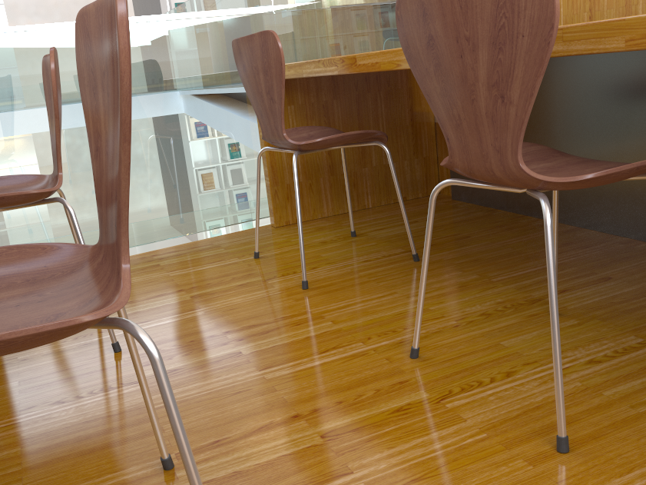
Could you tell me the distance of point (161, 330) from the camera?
5.53ft

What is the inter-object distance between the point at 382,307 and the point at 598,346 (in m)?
0.52

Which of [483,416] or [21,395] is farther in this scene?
[21,395]

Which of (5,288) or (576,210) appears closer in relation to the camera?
(5,288)

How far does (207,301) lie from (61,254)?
98 centimetres

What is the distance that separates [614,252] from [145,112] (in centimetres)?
159

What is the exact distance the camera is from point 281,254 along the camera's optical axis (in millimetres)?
2249

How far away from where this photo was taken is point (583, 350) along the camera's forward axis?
1327 mm

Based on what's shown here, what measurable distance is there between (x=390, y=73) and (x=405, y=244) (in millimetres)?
851

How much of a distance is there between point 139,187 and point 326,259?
76 cm

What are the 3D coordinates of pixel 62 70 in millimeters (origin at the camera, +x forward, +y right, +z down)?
(2225, -857, -566)

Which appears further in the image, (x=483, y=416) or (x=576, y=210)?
(x=576, y=210)

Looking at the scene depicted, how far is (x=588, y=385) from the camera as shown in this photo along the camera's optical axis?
120 cm

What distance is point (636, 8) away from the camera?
210cm

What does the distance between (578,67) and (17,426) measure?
1773 millimetres

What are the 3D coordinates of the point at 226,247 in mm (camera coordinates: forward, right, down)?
(2422, -345, 19)

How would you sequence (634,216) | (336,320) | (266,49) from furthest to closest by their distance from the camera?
1. (634,216)
2. (266,49)
3. (336,320)

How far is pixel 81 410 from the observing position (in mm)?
1305

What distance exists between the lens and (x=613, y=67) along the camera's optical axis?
6.34ft

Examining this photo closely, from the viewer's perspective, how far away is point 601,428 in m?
1.06

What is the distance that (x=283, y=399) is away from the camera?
126 centimetres

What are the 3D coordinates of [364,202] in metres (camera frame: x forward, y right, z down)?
(2.79, 0.17, -0.16)

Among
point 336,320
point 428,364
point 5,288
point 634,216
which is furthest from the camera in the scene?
point 634,216
